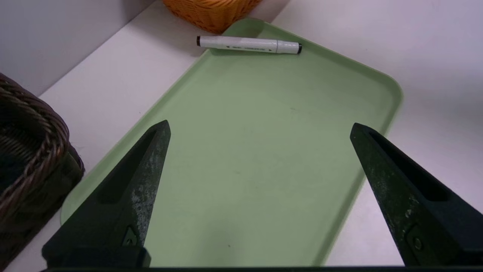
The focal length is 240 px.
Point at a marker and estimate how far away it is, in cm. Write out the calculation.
Pixel: (249, 44)
Opposite edges: (197, 40), (301, 48)
Size in the image = sqrt((301 - 197)^2 + (48 - 40)^2) = 104 px
Real size: about 15.0 cm
Distance = focal length * real size / size in the image = 240 * 15.0 / 104 = 34.6 cm
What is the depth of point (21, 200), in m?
0.191
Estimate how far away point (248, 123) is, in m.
0.314
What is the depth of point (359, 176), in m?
0.276
